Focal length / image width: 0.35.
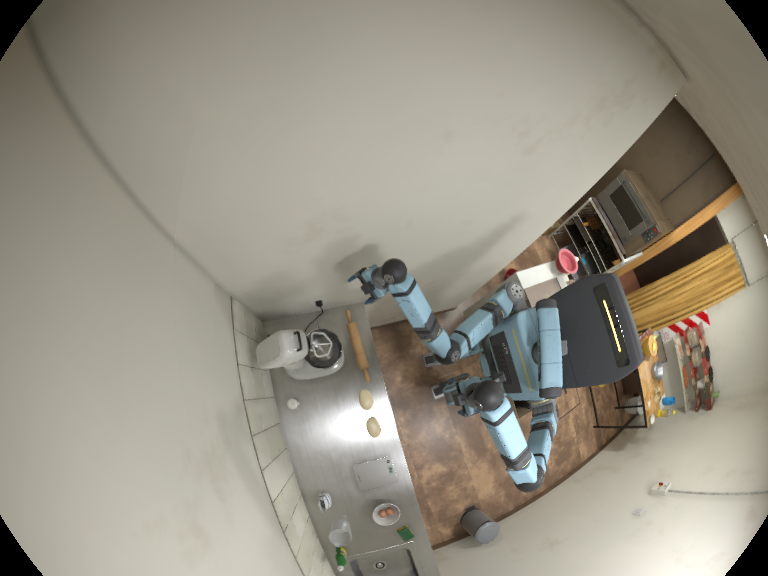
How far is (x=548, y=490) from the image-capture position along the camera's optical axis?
1942mm

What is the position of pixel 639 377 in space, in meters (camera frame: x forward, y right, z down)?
(1.703, 2.541, 0.890)

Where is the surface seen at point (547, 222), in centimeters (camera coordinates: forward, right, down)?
(115.5, 82.4, -33.0)

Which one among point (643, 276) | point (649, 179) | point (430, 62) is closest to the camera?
point (430, 62)

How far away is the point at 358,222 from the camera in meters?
0.81

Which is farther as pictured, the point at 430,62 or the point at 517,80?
the point at 517,80

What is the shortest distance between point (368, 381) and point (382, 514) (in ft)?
2.58

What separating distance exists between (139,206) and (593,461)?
409.7 centimetres

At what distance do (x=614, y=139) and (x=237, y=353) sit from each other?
1.65 meters

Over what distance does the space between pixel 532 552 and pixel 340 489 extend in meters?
1.73

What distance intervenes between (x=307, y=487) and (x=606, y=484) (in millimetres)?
2764

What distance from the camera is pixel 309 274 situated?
3.475 feet

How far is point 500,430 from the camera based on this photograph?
546mm

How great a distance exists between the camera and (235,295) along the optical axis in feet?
3.42

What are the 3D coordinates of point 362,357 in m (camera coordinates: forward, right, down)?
(1.405, -0.115, 0.372)

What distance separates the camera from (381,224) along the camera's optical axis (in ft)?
2.81

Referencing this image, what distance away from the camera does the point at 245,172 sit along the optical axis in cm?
49.4

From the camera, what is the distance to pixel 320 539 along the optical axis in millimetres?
1024

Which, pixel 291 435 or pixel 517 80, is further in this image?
pixel 291 435

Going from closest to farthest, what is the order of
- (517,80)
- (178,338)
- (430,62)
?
(430,62) → (517,80) → (178,338)

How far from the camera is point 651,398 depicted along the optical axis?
1.63 meters

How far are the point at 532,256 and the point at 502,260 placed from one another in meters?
1.87

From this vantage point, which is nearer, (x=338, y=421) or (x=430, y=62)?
(x=430, y=62)
